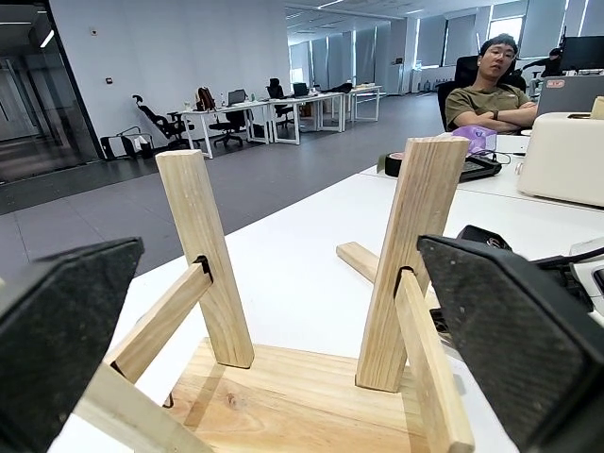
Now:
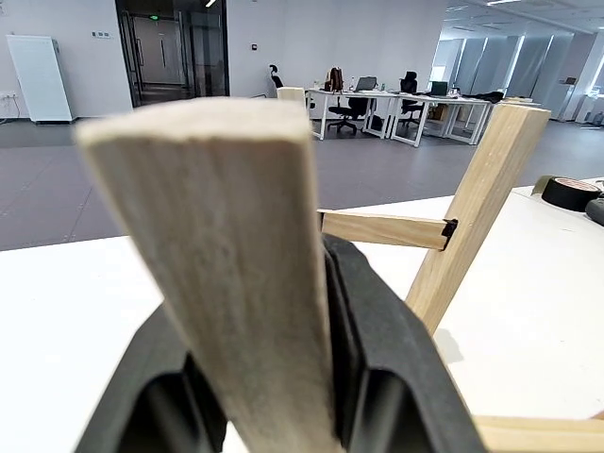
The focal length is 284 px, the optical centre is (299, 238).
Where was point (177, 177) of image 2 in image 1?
out of view
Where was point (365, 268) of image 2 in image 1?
moved
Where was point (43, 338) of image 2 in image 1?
out of view
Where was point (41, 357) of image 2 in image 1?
out of view
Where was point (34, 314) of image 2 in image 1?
out of view
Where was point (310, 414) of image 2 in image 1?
out of view
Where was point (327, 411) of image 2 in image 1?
out of view
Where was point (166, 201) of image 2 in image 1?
out of view
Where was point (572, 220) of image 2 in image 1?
hidden
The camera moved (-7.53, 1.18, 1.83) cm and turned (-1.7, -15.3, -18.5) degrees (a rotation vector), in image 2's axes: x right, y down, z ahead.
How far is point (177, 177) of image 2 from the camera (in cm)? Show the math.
Match in image 1: out of view, so can't triangulate
Depth by eye ≈ 4.0 cm
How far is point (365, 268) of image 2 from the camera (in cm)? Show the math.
Match in image 1: it moved, so can't triangulate
Depth by eye ≈ 6.8 cm
